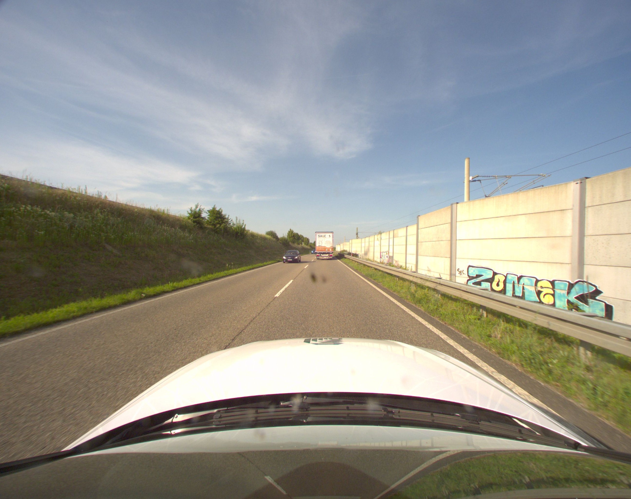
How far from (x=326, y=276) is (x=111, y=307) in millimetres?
9162

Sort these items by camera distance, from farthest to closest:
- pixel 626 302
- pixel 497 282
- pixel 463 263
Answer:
pixel 463 263 → pixel 497 282 → pixel 626 302

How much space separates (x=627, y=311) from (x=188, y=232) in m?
26.4

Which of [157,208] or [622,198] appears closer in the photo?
[622,198]

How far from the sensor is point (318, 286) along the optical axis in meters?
9.65

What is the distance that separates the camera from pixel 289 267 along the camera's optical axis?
764 inches

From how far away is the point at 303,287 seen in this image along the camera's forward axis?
9446mm

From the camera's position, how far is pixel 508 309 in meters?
3.93

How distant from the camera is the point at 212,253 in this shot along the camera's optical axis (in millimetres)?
21287

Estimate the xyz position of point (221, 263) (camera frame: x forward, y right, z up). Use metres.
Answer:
(20.43, -8.49, -1.28)

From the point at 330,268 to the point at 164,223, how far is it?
14.6 m

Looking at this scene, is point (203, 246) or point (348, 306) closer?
point (348, 306)

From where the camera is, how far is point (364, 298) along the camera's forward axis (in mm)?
7284

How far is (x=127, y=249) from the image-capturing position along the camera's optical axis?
13032 millimetres

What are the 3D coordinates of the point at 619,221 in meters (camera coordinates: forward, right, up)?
(7.39, 9.38, 0.81)

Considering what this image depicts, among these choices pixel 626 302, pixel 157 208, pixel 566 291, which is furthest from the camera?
pixel 157 208

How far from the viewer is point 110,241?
12292 millimetres

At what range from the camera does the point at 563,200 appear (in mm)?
9017

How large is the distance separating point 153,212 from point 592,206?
85.8 ft

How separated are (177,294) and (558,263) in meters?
14.1

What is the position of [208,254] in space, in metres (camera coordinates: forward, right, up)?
(20.33, -9.58, -0.53)

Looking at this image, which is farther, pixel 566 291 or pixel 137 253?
pixel 137 253

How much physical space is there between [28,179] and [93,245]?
535 centimetres
